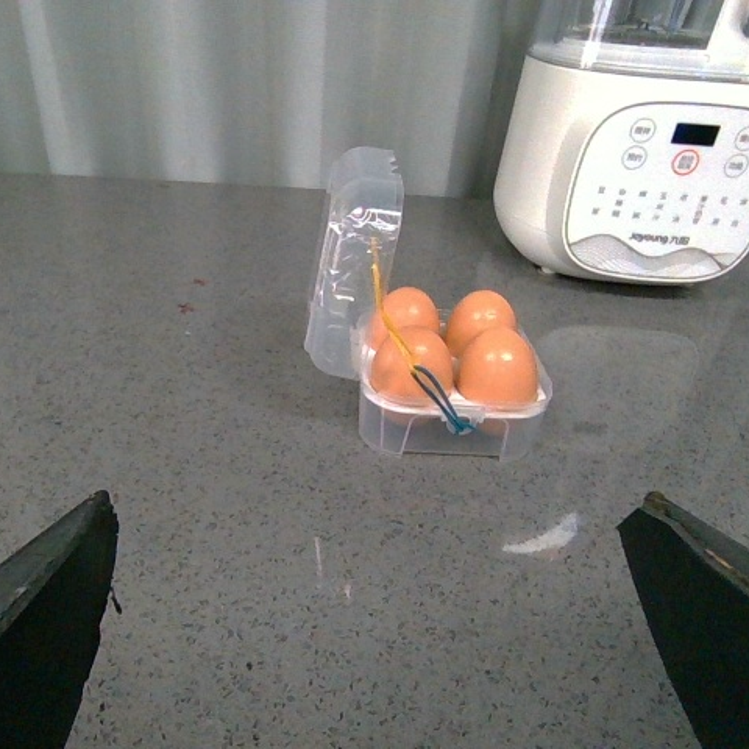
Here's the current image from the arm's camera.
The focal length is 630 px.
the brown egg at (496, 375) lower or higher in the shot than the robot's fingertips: higher
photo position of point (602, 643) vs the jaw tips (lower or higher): lower
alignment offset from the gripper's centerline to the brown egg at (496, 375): 0.083 metres right, 0.083 metres down
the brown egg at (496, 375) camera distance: 0.312 metres
